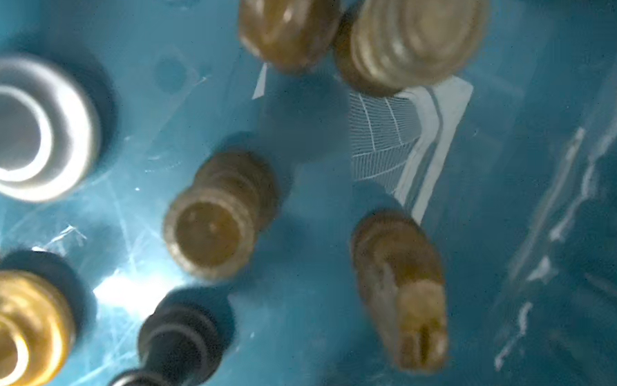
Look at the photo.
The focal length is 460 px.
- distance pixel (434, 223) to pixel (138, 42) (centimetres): 7.0
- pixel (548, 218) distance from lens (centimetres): 10.2
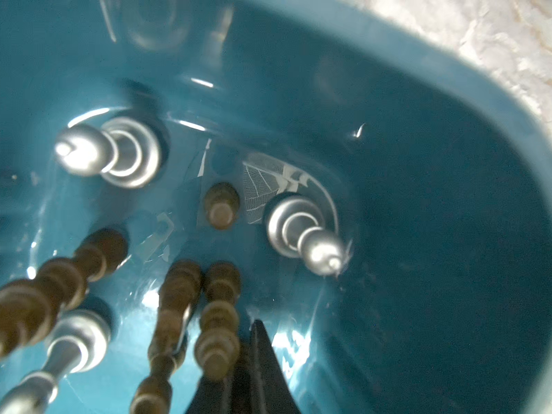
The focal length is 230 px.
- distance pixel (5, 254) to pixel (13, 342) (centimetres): 6.0
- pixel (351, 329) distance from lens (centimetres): 10.8
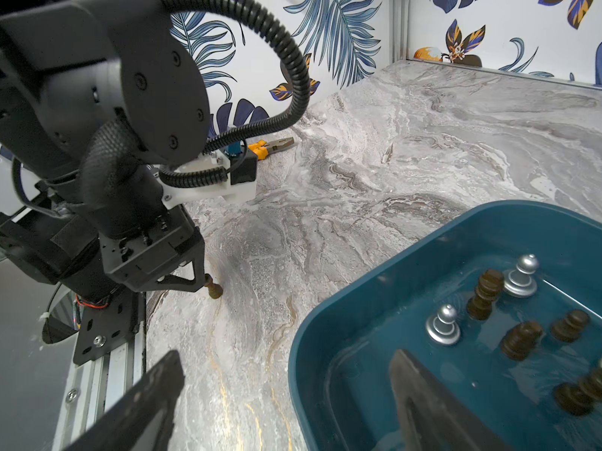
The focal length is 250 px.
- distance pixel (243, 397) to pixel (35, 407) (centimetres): 23.5
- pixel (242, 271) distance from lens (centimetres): 32.0
